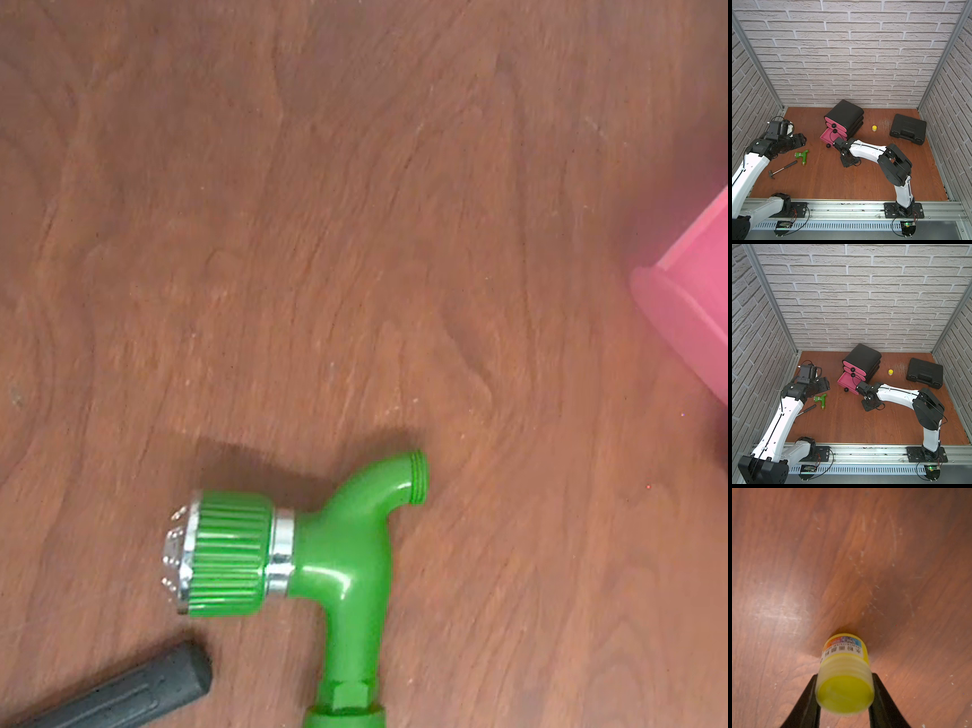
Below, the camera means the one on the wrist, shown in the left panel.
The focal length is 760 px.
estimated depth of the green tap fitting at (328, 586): 0.275 m
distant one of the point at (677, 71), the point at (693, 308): The point at (677, 71)
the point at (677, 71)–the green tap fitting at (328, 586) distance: 0.256 m
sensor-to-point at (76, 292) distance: 0.318 m
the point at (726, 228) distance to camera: 0.308 m
